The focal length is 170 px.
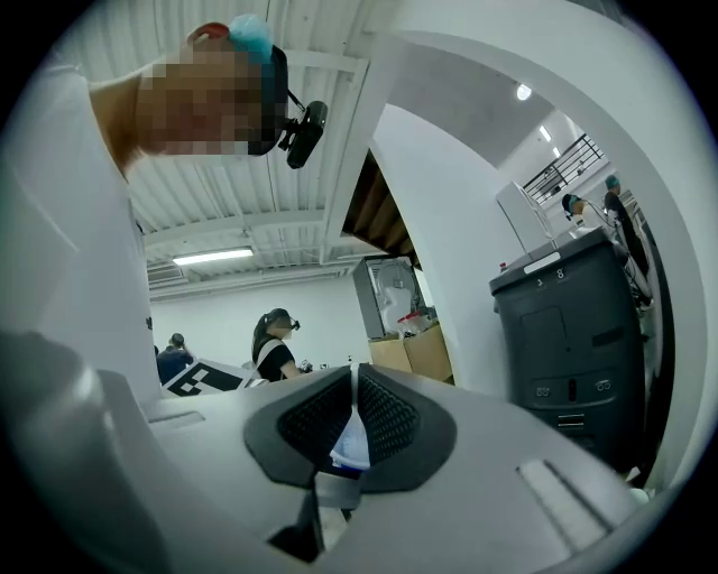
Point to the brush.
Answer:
(350,443)

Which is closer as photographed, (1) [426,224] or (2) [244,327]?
(1) [426,224]

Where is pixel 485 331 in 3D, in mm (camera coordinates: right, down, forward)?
(625, 227, 723)

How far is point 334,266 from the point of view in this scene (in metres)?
3.043

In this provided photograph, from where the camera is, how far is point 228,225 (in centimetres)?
163.0

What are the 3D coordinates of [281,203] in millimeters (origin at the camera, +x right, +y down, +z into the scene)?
(-898, -940, 1725)

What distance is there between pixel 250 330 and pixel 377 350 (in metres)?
2.655

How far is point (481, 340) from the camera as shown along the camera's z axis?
700mm

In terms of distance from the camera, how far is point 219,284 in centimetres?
255.1

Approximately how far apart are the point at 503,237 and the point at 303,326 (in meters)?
3.014

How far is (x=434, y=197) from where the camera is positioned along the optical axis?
940mm

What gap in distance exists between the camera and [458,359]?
2.182 ft

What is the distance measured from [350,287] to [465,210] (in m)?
2.576

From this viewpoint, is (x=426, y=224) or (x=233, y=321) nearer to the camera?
(x=426, y=224)

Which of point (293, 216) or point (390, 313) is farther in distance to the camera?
point (293, 216)

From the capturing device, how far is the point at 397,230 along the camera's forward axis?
2063mm

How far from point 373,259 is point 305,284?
6.341 ft

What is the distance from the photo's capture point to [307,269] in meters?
2.943
